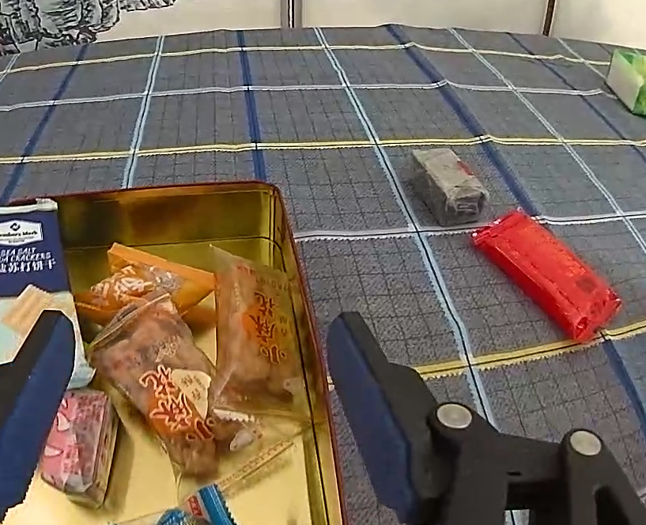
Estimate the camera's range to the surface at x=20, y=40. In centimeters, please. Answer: around 59.7 cm
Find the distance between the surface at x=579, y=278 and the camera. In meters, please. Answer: around 0.301 m
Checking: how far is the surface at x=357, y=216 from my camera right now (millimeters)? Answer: around 346 mm
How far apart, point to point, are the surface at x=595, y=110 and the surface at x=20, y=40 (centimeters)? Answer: around 83.1 cm
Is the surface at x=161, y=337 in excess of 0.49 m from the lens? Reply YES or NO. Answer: NO
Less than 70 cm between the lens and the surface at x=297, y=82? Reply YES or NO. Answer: YES
